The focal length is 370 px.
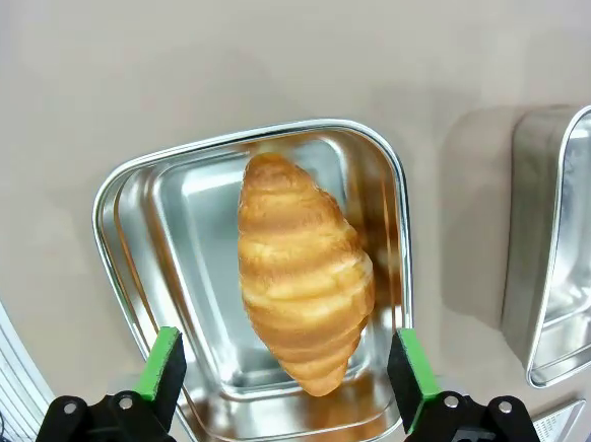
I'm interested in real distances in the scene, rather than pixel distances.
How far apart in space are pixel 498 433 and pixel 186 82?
19.1cm

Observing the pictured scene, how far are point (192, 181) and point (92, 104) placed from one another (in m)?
0.072

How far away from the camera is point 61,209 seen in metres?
0.188

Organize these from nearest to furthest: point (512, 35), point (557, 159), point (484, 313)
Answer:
point (557, 159), point (512, 35), point (484, 313)

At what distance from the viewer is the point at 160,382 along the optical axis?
100 mm

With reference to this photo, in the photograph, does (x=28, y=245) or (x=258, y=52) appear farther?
(x=28, y=245)

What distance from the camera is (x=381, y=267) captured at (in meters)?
0.191

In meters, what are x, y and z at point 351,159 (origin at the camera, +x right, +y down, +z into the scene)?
(0.029, -0.031, 0.183)

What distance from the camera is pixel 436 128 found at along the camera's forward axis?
187 millimetres

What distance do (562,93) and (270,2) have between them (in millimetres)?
186

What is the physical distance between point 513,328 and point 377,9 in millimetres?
215

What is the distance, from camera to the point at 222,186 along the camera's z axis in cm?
18.8

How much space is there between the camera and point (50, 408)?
7.5 centimetres

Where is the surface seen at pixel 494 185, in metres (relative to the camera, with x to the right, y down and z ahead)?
(0.120, -0.022, 0.199)

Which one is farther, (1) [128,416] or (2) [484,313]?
(2) [484,313]

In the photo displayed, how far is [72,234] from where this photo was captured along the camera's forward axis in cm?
19.3

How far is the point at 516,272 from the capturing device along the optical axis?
0.204 m

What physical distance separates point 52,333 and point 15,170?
0.118 metres

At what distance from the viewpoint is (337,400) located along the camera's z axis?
217 millimetres

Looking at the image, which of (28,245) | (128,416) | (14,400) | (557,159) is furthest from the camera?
(14,400)

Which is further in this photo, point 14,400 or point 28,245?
point 14,400

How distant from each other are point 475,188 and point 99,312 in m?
0.248

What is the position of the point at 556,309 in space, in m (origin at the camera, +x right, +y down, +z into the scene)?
(0.210, 0.069, 0.236)
